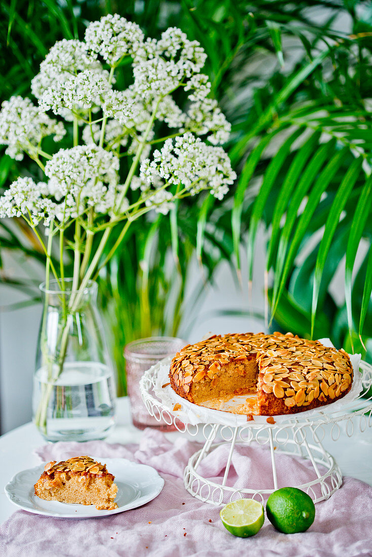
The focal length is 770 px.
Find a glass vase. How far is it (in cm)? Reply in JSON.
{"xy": [72, 366], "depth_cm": 106.8}
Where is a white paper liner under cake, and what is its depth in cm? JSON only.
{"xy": [240, 419], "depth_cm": 84.6}
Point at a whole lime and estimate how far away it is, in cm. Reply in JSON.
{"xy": [290, 510], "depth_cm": 82.2}
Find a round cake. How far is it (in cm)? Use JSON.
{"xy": [261, 372], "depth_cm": 90.8}
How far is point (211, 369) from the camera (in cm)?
91.9
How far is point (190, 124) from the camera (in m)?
1.015
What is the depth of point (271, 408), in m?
0.866
